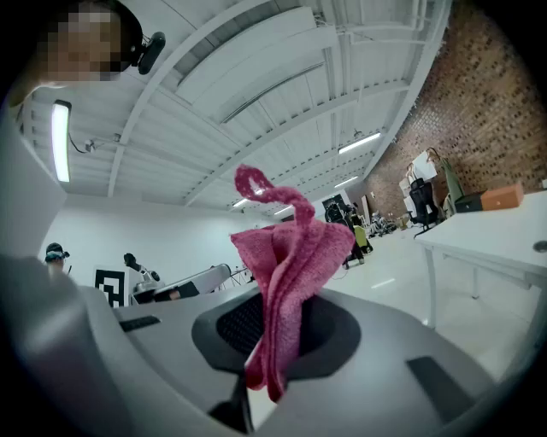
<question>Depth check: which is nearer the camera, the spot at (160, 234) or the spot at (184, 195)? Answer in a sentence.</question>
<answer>The spot at (160, 234) is closer to the camera.</answer>
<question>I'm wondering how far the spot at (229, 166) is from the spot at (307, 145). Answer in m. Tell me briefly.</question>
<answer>approx 1.89 metres</answer>
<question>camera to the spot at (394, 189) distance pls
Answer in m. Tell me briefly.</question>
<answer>Approximately 3.51 metres.</answer>
